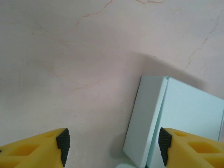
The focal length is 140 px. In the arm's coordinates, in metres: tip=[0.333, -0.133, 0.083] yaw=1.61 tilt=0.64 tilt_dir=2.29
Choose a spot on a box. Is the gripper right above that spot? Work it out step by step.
Box: at (182, 119)
Going straight down, the gripper lands at: (84, 112)
Error right in the picture ≈ 0.109 m
Error up in the picture ≈ -0.015 m
Picture right, in the arm's axes = (cos(yaw), sin(yaw)) = (cos(1.61), sin(1.61)) = (-0.039, 0.999)
Picture up, in the arm's axes = (-sin(yaw), cos(yaw)) = (-0.999, -0.039)
Move = error right * picture right + error up * picture up = 0.109 * (-0.039, 0.999) + (-0.015) * (-0.999, -0.039) = (0.011, 0.109) m
Target = tip + move = (0.333, -0.133) + (0.011, 0.109) = (0.344, -0.024) m
Distance to move = sqrt(0.011^2 + 0.109^2) = 0.110 m
Lined up (within 0.02 m)? 0.110 >= 0.02, so no
